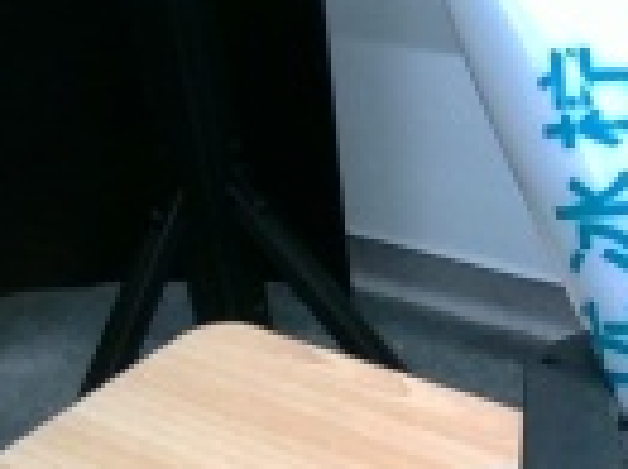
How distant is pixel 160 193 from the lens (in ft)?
5.117

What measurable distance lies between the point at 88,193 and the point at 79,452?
52.16 inches

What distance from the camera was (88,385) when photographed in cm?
152.7

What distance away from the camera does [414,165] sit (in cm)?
174.0

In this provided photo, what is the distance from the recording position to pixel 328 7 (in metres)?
1.713

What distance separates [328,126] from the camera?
174.8 centimetres

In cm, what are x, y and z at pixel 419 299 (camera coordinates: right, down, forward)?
(18.3, 11.0, 181.1)

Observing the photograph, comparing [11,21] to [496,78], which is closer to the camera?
[496,78]

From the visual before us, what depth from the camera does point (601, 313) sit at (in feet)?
0.280

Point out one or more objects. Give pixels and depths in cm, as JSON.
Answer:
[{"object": "dark stand leg", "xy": [194, 232], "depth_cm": 155.3}]

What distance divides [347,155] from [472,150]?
25.6 cm

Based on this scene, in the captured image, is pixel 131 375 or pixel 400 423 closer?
pixel 400 423

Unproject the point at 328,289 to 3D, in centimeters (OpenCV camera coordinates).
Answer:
(2.5, 7.9, 153.1)

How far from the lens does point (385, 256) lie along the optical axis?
1.854 metres

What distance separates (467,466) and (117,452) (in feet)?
0.499

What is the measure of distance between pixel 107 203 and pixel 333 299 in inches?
17.99

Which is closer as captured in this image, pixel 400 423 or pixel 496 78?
pixel 496 78

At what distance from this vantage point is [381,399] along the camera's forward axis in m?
0.482
